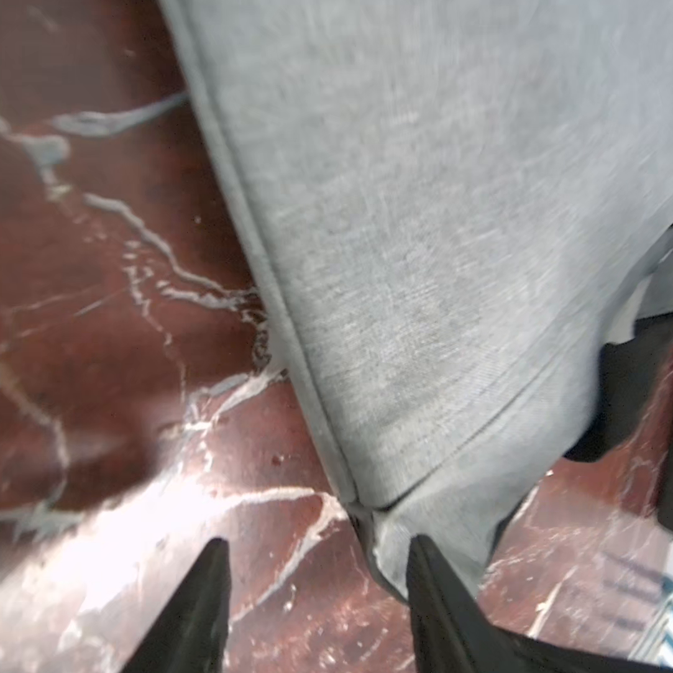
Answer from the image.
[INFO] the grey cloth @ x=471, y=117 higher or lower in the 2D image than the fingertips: higher
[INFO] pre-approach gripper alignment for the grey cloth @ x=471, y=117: right: 0.036m, then up: 0.083m
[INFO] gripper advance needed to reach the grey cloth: 0.044m
